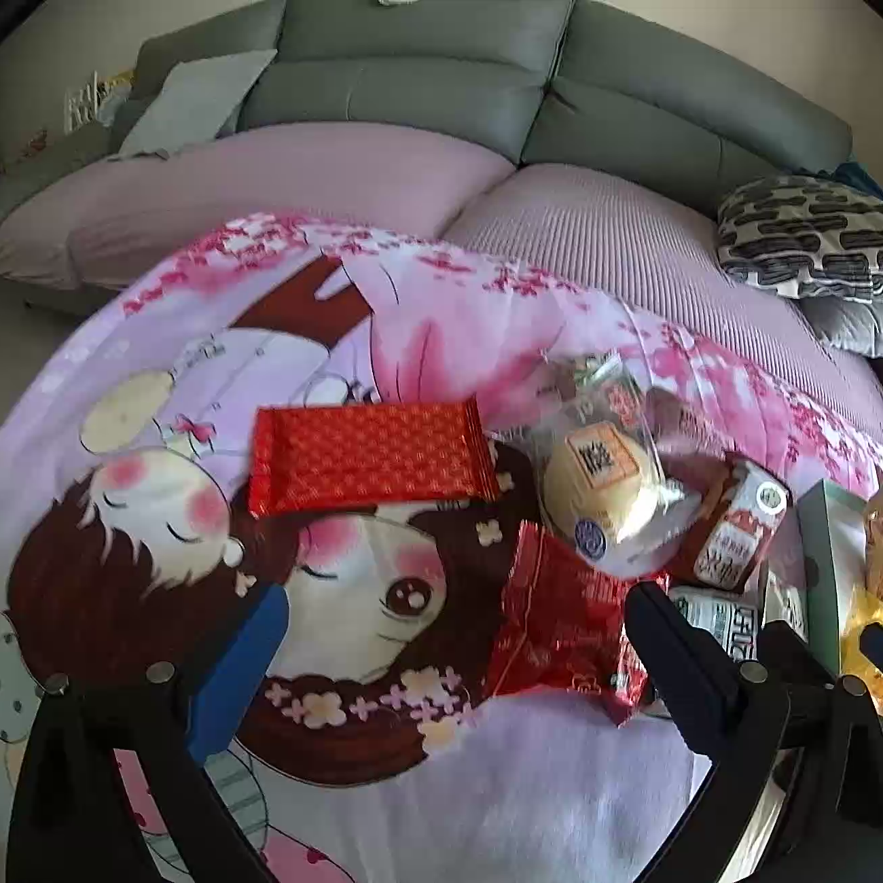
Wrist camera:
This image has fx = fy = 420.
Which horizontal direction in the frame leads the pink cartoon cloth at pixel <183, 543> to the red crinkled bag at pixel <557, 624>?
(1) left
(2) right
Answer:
(2) right
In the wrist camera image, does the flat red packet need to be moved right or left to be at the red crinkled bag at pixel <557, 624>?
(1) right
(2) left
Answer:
(1) right
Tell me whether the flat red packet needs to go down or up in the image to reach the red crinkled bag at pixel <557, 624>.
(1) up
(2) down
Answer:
(2) down
